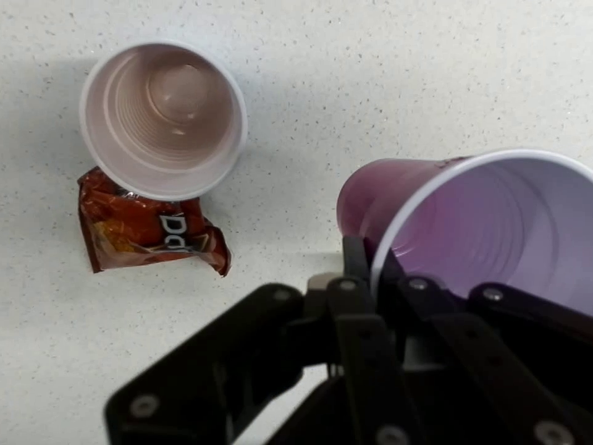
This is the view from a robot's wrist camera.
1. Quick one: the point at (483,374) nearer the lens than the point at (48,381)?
yes
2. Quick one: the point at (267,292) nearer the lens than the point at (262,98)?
yes
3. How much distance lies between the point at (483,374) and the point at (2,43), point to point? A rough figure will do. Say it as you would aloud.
forty centimetres
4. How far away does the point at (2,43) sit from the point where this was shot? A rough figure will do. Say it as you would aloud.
thirty-four centimetres
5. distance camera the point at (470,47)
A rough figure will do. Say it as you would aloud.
thirty-nine centimetres
